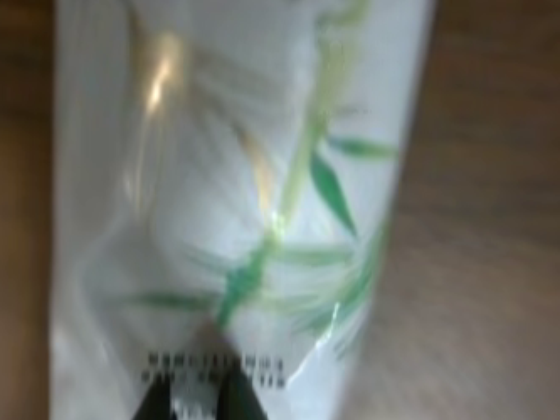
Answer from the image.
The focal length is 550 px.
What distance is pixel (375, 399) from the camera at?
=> 14.5 cm.
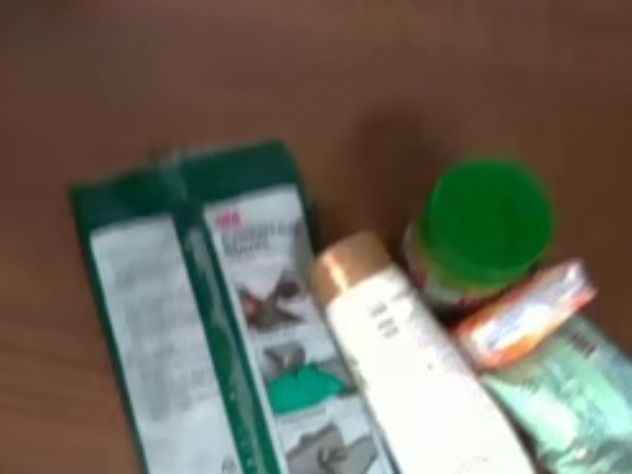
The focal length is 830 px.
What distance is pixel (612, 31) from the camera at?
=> 60.4 cm.
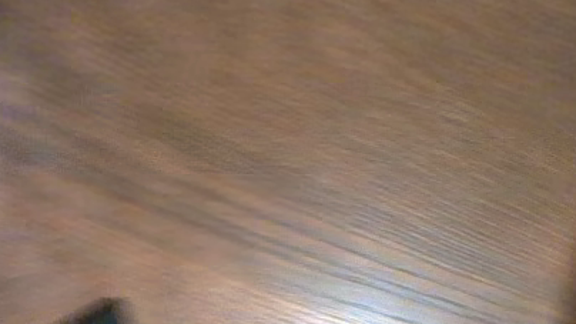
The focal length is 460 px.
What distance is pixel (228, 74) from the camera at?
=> 16.6 cm.
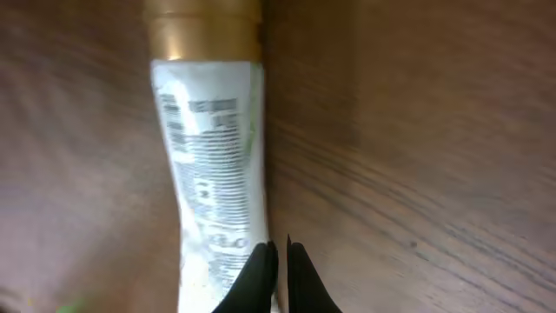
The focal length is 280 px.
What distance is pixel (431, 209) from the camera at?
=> 14.7 cm.
